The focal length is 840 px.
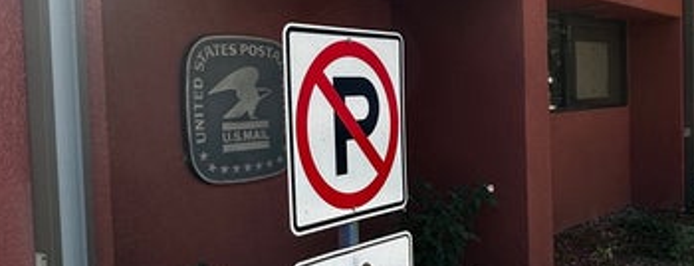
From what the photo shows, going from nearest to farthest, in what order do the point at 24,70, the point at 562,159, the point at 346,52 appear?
the point at 346,52, the point at 24,70, the point at 562,159

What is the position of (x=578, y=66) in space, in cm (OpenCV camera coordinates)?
(226, -65, 808)

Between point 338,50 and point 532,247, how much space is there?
3919mm

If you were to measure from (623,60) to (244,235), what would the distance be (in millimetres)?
5477

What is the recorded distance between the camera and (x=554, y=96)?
769cm

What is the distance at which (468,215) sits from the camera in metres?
5.43

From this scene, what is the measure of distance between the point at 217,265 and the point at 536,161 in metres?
2.28

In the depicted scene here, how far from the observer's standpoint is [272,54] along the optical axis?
5160 millimetres

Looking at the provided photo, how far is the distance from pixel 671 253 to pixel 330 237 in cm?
295

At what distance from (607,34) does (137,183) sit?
5.81 meters

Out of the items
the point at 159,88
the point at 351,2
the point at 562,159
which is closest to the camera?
the point at 159,88

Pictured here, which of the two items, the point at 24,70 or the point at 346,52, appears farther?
the point at 24,70

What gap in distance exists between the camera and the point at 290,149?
2038 millimetres

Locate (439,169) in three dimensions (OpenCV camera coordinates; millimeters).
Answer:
(669, 265, 6036)

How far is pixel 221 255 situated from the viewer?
506 cm

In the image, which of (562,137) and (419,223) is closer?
(419,223)

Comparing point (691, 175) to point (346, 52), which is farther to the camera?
point (691, 175)

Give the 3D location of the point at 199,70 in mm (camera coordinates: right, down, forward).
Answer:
(-824, -350, 4780)

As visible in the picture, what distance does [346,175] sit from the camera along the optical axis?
7.29 ft

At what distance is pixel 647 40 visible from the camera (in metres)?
8.88

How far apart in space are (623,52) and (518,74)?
3.94m

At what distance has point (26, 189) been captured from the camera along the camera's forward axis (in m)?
2.65

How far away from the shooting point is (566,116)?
7.78 metres
